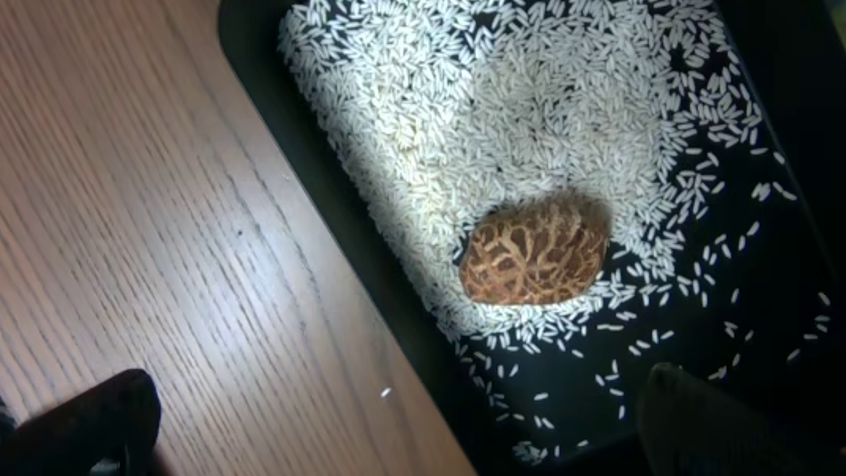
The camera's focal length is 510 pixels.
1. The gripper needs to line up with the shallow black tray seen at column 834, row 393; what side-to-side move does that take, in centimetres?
19.3 to the right
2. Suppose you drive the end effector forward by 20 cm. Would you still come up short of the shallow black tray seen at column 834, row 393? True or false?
false
